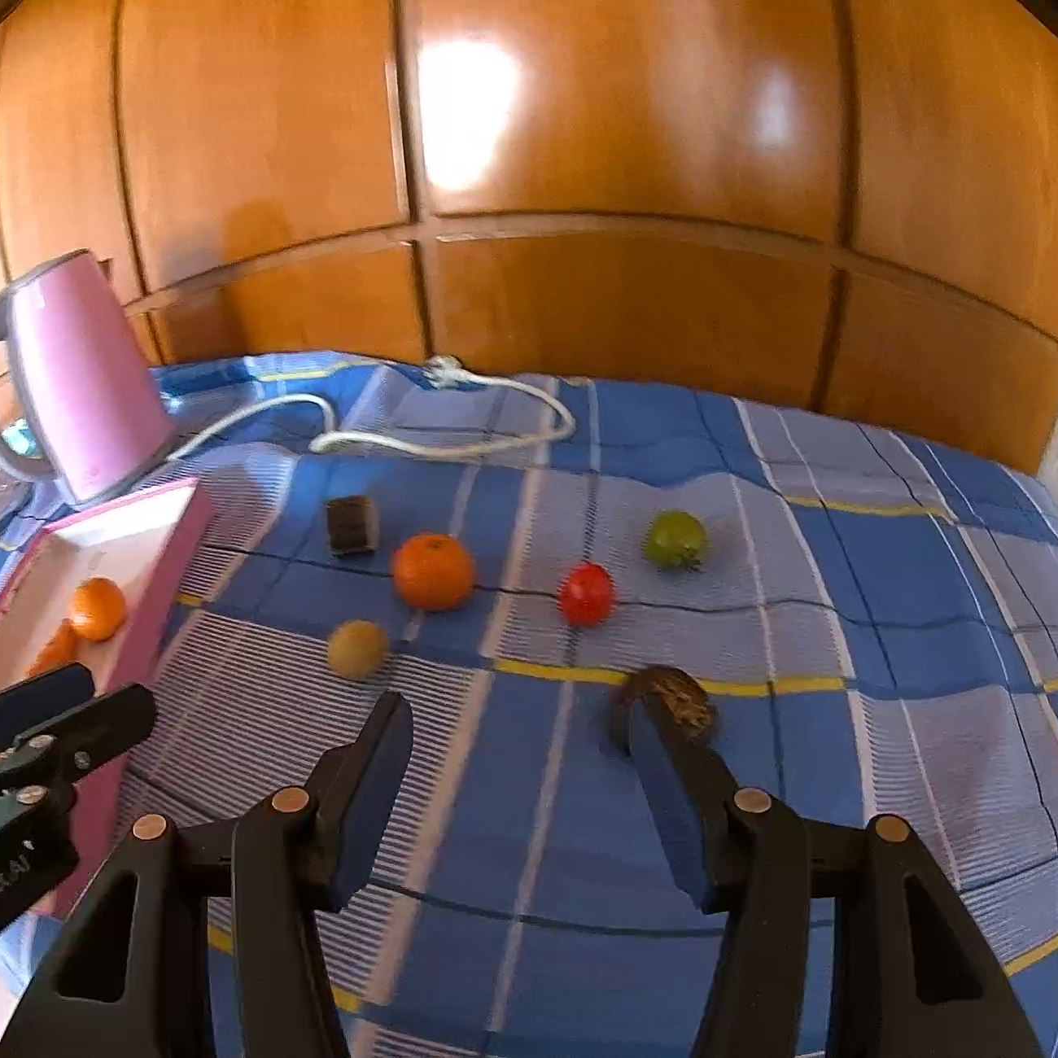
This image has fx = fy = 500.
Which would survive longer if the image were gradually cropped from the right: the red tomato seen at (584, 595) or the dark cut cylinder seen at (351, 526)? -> the dark cut cylinder
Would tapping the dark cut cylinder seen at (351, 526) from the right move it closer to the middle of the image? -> no
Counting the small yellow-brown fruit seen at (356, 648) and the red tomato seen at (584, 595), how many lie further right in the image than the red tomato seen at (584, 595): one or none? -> none
